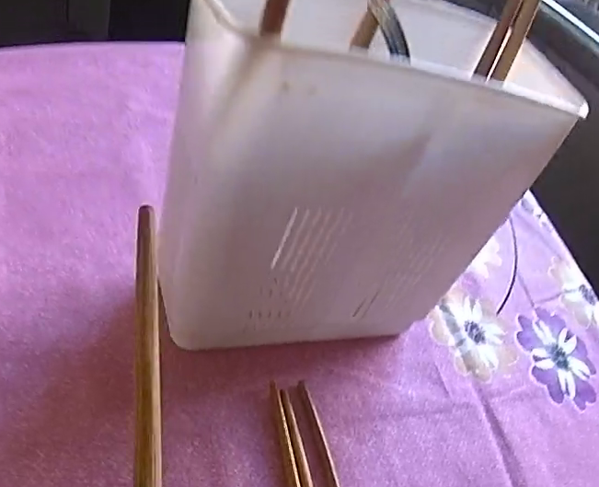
### Tell which is farther away: the spot at pixel (99,450) or the spot at pixel (109,223).
(A) the spot at pixel (99,450)
(B) the spot at pixel (109,223)
B

### Tell which is farther away: the spot at pixel (314,410) or the spot at pixel (476,288).
(A) the spot at pixel (314,410)
(B) the spot at pixel (476,288)
B

### Tell which is farther away: the spot at pixel (495,330) or the spot at pixel (179,154).
(A) the spot at pixel (495,330)
(B) the spot at pixel (179,154)
A

### Tell me the distance between the camera and the spot at pixel (14,132).
(A) 0.320 m
(B) 0.181 m
A

### Not the pixel distance, the real one: how far is the spot at pixel (179,154) from the spot at pixel (495,330)?
(A) 0.223 m
(B) 0.072 m
(C) 0.041 m
(D) 0.126 m
A

### How far would I have to move to get from the spot at pixel (476,288) to the spot at pixel (314,410) in a straight line?
(A) 0.156 m
(B) 0.105 m
(C) 0.231 m
(D) 0.345 m
A

### Find the real distance, not the image one, between the spot at pixel (109,223) and the spot at pixel (99,450).
(A) 0.264 m
(B) 0.129 m
(C) 0.063 m
B

